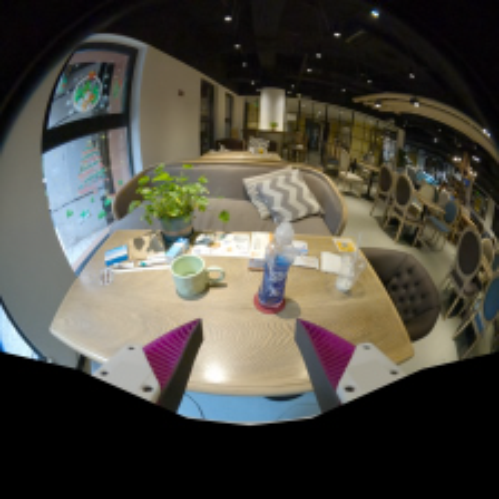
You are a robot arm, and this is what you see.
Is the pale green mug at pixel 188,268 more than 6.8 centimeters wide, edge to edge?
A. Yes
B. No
A
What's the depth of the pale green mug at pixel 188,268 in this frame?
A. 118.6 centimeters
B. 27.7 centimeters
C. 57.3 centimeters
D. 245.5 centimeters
C
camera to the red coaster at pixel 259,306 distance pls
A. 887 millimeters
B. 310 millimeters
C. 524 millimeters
C
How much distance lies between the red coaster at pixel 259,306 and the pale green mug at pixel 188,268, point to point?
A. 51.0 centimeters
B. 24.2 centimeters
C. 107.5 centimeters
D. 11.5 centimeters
B
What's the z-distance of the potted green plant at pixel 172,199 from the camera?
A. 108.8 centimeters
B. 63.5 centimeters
B
